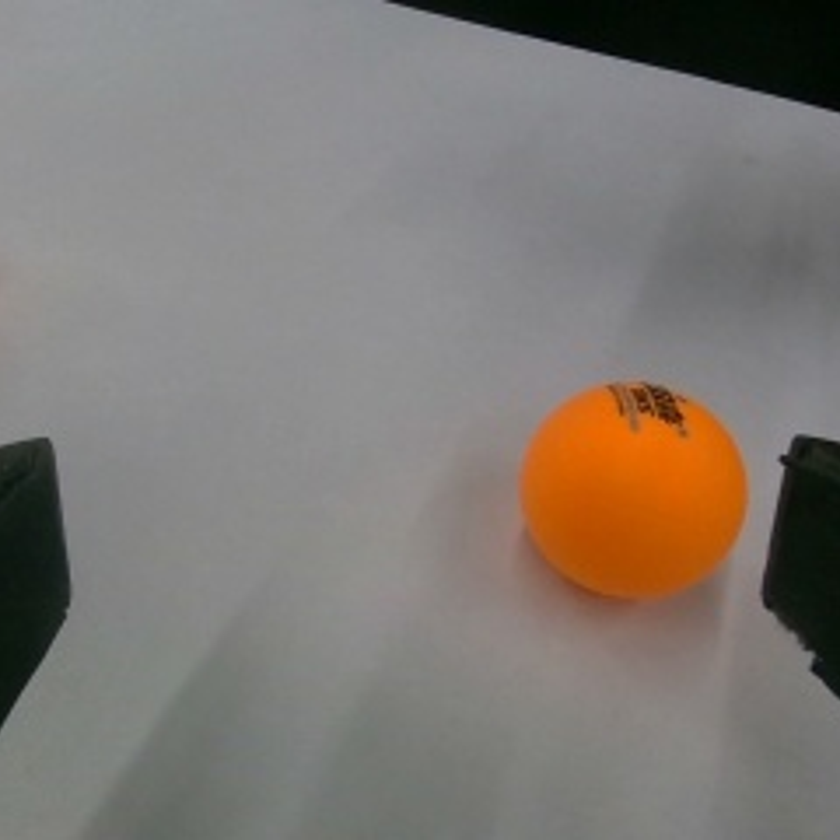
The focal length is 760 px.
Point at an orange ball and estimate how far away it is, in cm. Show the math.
Location: (631, 467)
Edge pixels: (523, 490), (747, 490)
Span in the image = 747 - 523 = 224 px
Physical span ≈ 3.8 cm
Distance = focal length * physical span / span in the image = 760 * 3.8 / 224 = 12.9 cm
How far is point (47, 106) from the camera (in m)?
0.291
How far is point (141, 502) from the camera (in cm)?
15.9
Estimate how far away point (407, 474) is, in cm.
17.1
